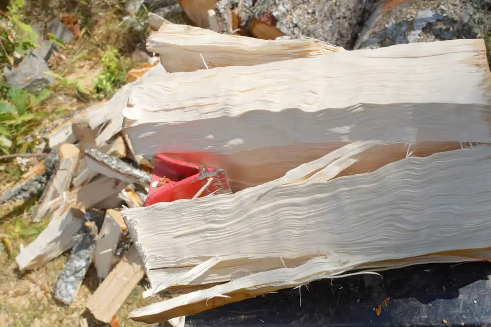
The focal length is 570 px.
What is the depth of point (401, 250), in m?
0.59
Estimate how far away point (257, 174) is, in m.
0.65
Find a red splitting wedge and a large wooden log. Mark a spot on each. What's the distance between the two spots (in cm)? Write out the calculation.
Red splitting wedge: pixel (183, 180), depth ≈ 63.9 cm
Large wooden log: pixel (244, 197), depth ≈ 60.9 cm
Difference across the image ≈ 7.0 cm
Depth difference = 63.9 − 60.9 = 3.0 cm
Straight-line distance = √(difference across the image² + depth difference²) = √(7.0² + 3.0²) = 7.6 cm
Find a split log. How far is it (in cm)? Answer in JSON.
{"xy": [223, 49], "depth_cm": 67.4}
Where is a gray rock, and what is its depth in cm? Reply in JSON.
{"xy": [30, 74], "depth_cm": 111.6}
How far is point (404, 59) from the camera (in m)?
0.59
